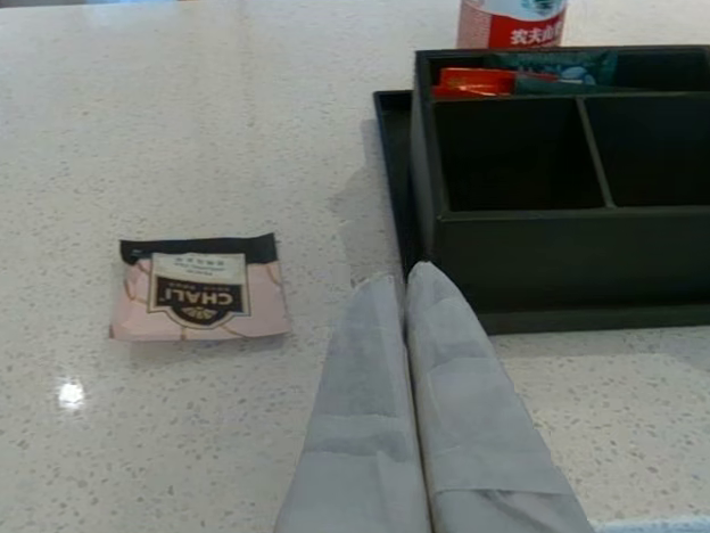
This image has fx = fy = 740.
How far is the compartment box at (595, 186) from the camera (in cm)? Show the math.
True size ~ 11.2 cm
Edge pixels: (594, 91), (598, 303)
Apparent size = sqrt((598 - 594)**2 + (303 - 91)**2) = 212 px
Depth = focal length * true size / apparent size = 740 * 11.2 / 212 = 39.1 cm
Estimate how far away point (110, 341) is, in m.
0.38
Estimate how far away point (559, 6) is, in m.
0.43
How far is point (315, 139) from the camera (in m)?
0.52
